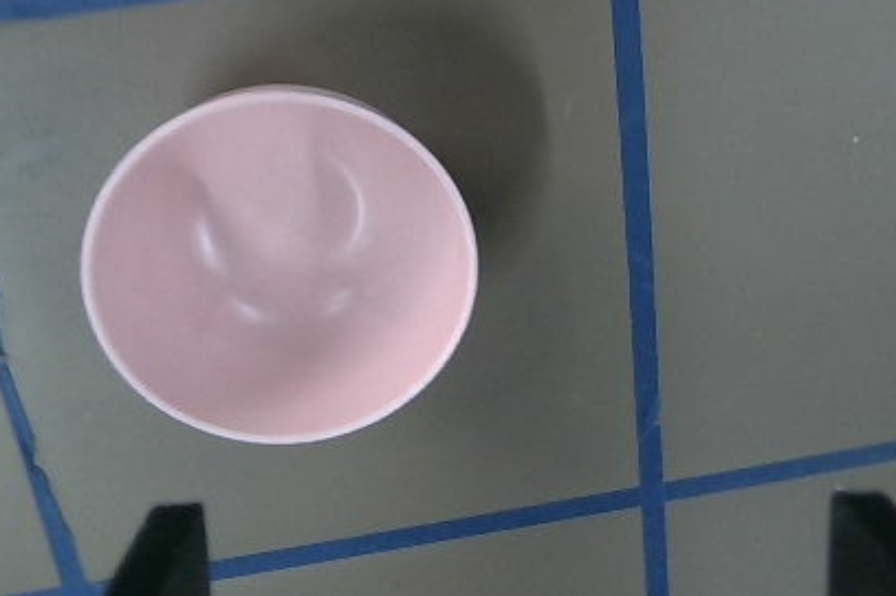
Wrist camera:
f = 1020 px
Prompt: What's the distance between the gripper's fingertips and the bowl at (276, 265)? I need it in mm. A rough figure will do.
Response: approx. 215mm

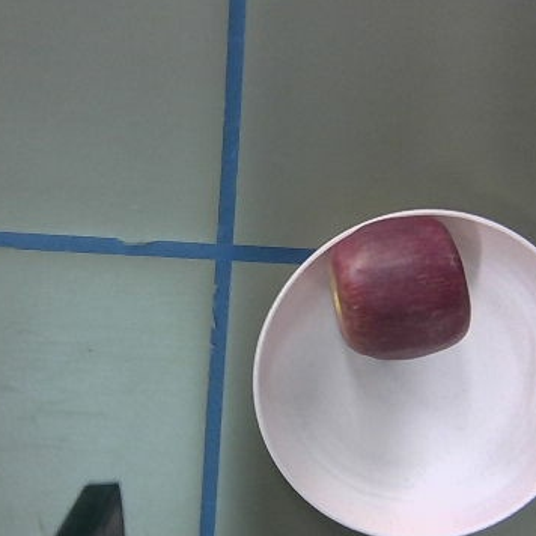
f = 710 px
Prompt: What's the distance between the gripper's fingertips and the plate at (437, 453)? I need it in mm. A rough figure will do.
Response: approx. 294mm

